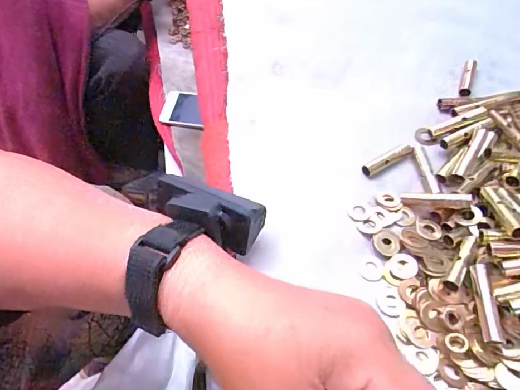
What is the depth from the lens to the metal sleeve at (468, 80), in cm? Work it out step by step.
Edges: (471, 59), (463, 97)
Real size across the line of sight ≈ 3.4 cm
Apparent size = √((471 − 463)² + (97 − 59)²) = 39 px
Focal length ≈ 400 px
Depth = focal length × real size ÷ apparent size = 400 × 3.4 ÷ 39 = 34.9 cm
